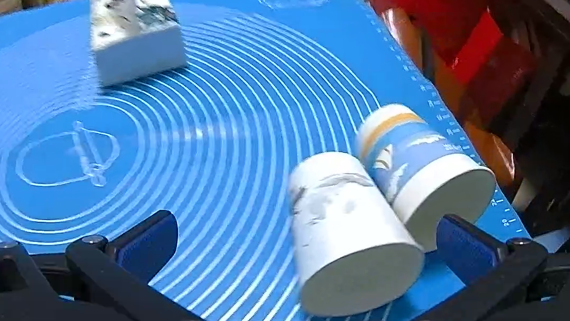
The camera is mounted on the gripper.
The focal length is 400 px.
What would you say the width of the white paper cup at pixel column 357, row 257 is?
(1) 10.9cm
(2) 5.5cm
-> (2) 5.5cm
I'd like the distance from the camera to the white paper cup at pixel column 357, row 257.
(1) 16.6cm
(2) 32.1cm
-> (1) 16.6cm
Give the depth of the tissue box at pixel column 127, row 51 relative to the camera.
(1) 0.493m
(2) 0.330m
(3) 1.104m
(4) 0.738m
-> (2) 0.330m
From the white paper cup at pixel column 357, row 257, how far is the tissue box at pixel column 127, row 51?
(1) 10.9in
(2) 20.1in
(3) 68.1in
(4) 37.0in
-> (1) 10.9in
